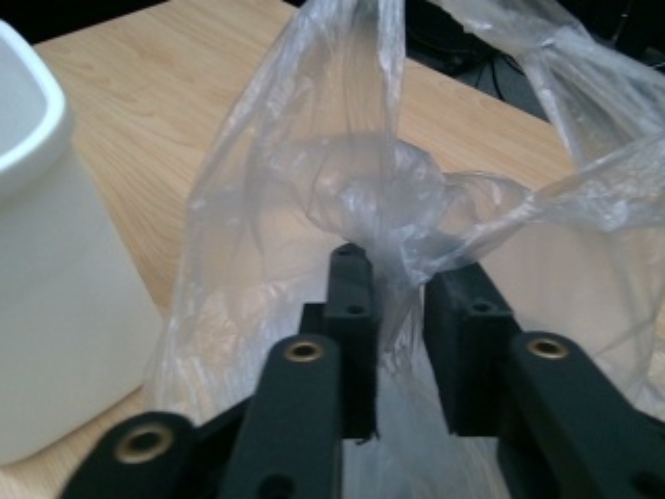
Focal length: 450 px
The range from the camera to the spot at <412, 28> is 1.573 m.
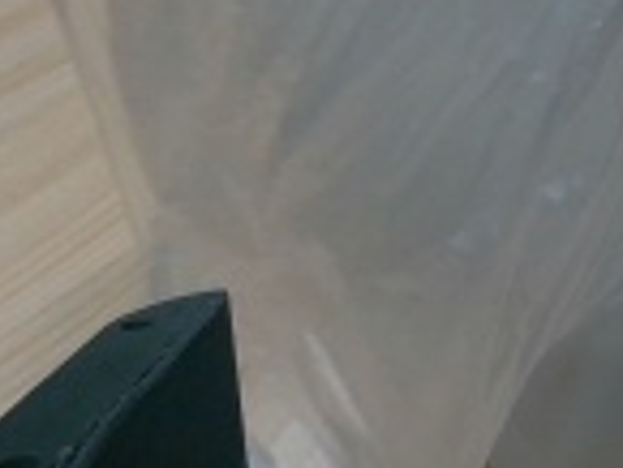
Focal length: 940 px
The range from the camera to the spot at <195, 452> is 0.094 m.
